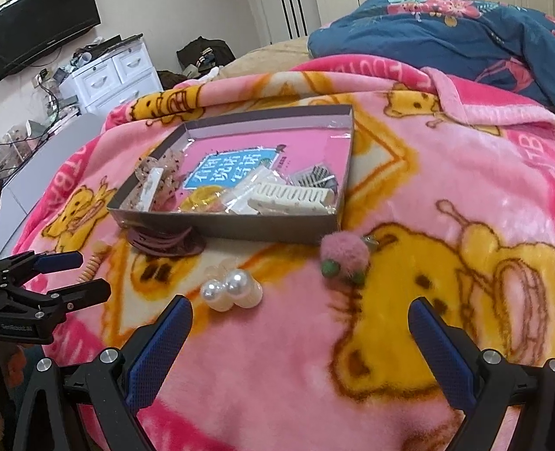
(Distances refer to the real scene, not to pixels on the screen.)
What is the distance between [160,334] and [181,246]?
180 mm

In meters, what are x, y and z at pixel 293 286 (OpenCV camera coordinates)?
(0.012, 0.049, 0.212)

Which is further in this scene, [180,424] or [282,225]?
[282,225]

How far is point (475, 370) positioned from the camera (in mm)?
55

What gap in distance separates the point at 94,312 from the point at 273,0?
11.628 feet

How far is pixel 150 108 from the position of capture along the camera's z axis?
0.538m

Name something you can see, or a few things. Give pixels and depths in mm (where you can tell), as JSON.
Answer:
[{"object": "beige spiral hair tie", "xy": [91, 270]}, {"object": "pearl clip", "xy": [233, 290], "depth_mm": 189}, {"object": "wall TV", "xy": [43, 41]}, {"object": "pink pom-pom", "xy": [342, 255], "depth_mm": 192}, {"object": "blue floral quilt", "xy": [477, 35], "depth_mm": 314}, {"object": "dark red hair clip", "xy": [167, 242], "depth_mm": 273}]

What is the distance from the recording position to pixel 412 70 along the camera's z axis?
0.387 m

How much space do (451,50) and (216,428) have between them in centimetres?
65.5

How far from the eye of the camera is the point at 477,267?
16.8cm

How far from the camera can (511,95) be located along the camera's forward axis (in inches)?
11.42

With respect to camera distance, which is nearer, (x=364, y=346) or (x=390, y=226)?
(x=364, y=346)

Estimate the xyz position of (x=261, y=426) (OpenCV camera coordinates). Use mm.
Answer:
(-13, 128, 136)

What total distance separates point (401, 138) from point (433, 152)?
53 mm

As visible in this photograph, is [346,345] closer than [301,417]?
No

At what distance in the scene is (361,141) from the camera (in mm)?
336

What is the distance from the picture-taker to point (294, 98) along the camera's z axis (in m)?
0.482

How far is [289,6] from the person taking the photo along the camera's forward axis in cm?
239.1
